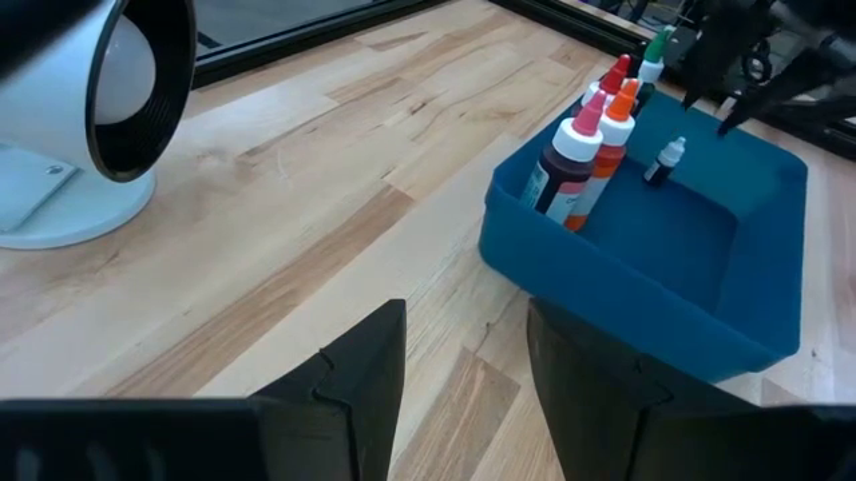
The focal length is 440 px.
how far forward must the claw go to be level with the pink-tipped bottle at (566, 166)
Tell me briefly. 6.6 inches.
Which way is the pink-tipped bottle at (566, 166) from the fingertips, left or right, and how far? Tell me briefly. That's 2.8 inches to the right.
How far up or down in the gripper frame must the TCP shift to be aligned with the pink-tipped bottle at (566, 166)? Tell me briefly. You need 0.4 inches up.
